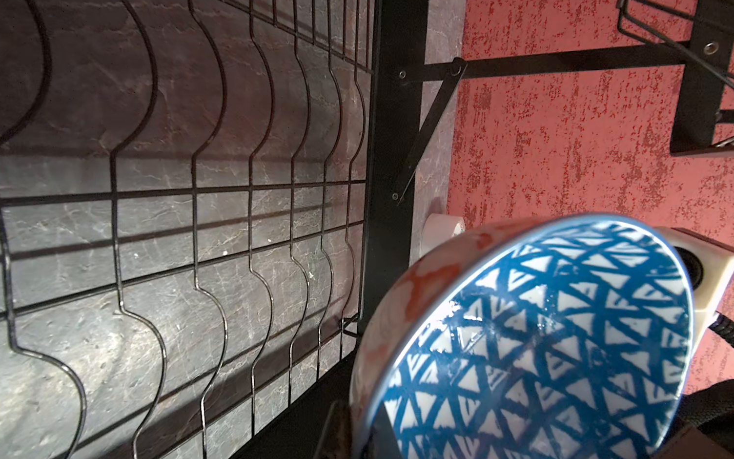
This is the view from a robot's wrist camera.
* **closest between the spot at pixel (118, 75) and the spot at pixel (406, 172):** The spot at pixel (118, 75)
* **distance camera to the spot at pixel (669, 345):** 11.8 cm
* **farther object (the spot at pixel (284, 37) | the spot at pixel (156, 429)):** The spot at pixel (284, 37)
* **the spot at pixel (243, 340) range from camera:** 23.5 cm
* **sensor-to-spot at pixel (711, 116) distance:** 18.6 cm
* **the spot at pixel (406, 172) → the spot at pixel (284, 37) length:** 13.3 cm
